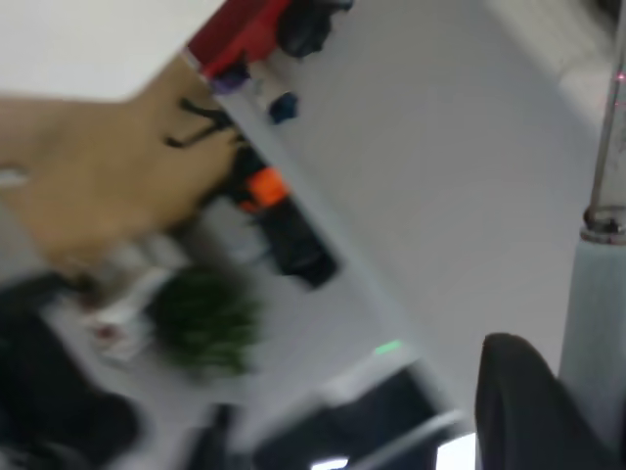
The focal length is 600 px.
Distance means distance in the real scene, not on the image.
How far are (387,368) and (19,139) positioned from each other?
8.840 feet

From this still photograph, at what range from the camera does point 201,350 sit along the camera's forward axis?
14.763 feet

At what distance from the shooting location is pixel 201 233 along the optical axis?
4.343 meters

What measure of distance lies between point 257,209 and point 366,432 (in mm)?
1819

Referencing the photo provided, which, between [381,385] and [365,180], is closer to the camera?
[365,180]

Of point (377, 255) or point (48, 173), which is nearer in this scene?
point (377, 255)

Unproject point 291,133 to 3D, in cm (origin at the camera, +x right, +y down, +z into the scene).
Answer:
(-7.1, -27.8, 153.4)

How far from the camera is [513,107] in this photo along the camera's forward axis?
4.377 feet

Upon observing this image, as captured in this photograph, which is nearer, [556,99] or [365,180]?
[556,99]

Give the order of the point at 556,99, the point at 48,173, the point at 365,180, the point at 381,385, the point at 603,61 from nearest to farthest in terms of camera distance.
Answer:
the point at 603,61
the point at 556,99
the point at 365,180
the point at 48,173
the point at 381,385

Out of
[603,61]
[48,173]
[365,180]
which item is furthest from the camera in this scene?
[48,173]

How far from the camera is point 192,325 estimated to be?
4.444m

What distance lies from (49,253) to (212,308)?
1286mm

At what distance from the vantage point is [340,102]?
1474 millimetres

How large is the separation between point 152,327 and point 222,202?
115.1cm

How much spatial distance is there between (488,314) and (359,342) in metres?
2.686

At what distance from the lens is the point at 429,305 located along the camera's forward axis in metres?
1.480

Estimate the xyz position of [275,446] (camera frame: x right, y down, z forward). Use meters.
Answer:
(-0.331, 1.524, 4.497)

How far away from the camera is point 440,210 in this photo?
1.432 m

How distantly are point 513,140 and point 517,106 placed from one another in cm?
7.5

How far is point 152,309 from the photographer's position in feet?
14.807

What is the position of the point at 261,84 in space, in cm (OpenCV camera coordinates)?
(-14.4, -39.3, 149.6)

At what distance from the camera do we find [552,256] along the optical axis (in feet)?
4.475
